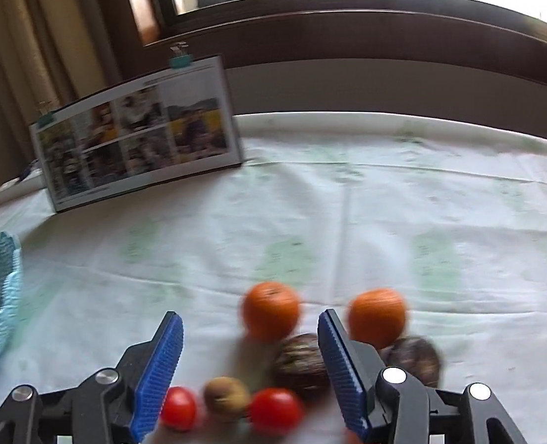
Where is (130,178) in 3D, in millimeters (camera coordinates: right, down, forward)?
(-186, -58, 365)

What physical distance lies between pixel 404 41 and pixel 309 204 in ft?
1.702

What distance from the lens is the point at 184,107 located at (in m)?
0.341

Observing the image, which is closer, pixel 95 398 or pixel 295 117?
pixel 95 398

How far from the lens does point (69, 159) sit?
1.131 ft

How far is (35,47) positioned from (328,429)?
3.084 ft

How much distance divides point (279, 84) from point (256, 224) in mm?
494

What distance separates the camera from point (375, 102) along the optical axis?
24.46 inches

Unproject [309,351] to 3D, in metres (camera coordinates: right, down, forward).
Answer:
(0.021, 0.071, 0.158)

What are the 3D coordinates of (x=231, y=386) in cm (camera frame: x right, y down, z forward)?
(-2.2, 9.0, 14.8)

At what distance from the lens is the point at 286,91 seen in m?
0.661

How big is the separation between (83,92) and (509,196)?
0.927 m

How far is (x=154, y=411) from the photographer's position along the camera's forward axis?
0.070 metres

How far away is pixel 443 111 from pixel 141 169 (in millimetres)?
628

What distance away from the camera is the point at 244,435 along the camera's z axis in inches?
5.54

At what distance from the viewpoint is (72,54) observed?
0.583 metres

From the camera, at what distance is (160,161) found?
361 mm

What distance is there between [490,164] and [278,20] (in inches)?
20.76

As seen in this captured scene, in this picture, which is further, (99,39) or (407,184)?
(99,39)

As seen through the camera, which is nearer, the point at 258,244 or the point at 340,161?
the point at 258,244

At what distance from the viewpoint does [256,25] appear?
59.1cm

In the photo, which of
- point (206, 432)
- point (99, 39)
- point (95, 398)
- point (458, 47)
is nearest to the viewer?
point (95, 398)

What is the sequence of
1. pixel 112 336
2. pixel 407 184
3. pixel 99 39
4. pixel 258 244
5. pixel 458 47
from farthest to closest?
pixel 99 39 → pixel 458 47 → pixel 407 184 → pixel 258 244 → pixel 112 336
